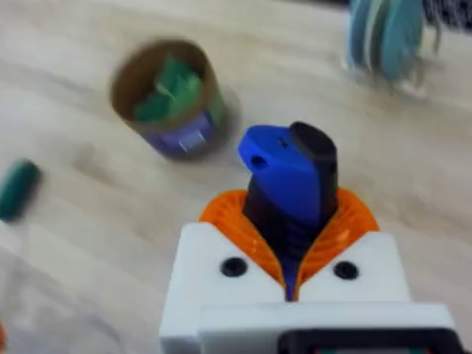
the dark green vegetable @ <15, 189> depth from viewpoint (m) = 0.513
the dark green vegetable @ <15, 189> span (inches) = 3.6
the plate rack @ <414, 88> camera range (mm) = 503
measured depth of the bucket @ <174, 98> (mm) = 452
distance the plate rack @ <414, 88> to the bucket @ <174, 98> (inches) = 12.8
